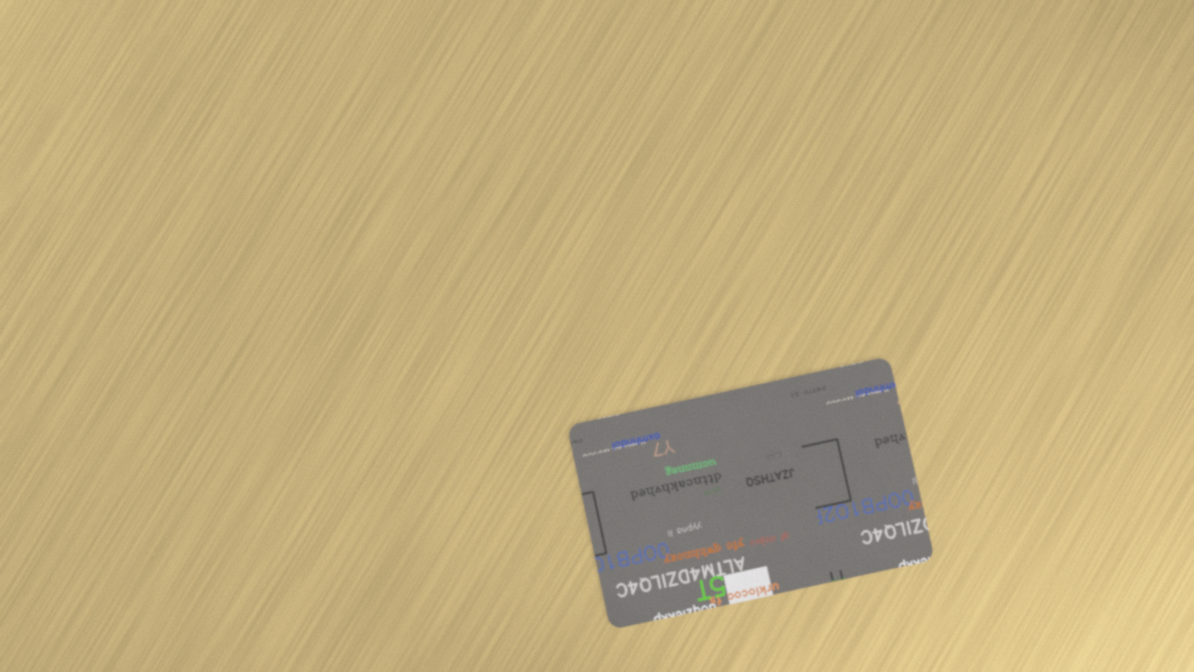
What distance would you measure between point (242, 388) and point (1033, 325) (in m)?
0.21

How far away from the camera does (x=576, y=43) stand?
51.0 cm

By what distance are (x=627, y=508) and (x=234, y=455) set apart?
0.10 meters

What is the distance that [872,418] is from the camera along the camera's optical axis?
19.75 inches

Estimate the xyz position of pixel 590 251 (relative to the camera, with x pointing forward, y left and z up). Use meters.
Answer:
(0.506, 0.002, 0.022)

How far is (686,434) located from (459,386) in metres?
0.06

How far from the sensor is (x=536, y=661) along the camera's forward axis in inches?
19.60

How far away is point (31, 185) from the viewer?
1.664 ft

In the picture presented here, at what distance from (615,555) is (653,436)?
3.2 centimetres

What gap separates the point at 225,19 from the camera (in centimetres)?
51.0

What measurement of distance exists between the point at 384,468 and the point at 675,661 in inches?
3.57

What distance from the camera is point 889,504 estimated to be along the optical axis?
500 millimetres

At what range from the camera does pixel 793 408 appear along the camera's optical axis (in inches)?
19.76

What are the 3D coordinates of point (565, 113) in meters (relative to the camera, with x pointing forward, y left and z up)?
(0.509, 0.008, 0.059)

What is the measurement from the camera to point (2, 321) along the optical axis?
50.4cm

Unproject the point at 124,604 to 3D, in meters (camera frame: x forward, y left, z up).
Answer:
(0.499, 0.122, -0.069)

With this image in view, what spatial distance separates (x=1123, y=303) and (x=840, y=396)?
0.08m

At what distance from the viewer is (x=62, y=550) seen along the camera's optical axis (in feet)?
1.64
